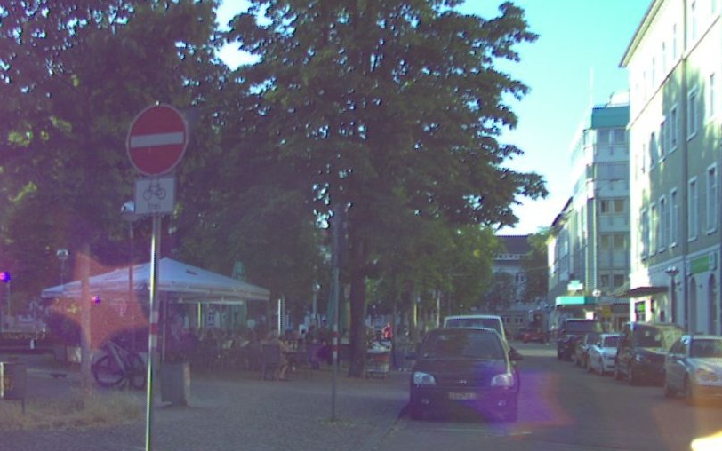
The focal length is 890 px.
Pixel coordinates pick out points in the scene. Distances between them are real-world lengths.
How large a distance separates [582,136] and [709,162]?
43.4 meters

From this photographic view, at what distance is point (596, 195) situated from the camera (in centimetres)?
8088

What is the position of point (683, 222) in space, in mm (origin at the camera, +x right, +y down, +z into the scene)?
(13989, 31, 43254)

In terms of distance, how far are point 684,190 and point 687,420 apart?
2947 centimetres

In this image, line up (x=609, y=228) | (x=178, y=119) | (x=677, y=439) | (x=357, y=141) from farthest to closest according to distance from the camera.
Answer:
1. (x=609, y=228)
2. (x=357, y=141)
3. (x=677, y=439)
4. (x=178, y=119)

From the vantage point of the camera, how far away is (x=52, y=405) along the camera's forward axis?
13.7 meters

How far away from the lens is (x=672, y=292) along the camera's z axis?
45417 mm

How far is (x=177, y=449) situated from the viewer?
951cm

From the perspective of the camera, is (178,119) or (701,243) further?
(701,243)

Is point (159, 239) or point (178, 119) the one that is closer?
point (178, 119)

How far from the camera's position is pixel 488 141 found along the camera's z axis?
2364 cm

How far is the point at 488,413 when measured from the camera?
13969mm

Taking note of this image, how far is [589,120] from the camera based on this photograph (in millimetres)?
81395

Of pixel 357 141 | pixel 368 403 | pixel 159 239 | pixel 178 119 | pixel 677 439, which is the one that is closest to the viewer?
pixel 178 119

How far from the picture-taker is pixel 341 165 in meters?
20.3

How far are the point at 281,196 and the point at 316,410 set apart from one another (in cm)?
667

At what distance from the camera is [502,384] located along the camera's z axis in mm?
14133

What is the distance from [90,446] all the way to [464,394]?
6.41 metres

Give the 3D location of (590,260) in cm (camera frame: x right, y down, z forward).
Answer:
(1898, 308, 8079)

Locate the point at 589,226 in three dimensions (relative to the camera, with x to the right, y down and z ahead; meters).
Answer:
(18.89, 0.33, 81.25)

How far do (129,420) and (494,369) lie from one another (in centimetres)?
566

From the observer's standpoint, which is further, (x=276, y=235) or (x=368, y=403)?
(x=276, y=235)

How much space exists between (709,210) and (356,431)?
30.7 m
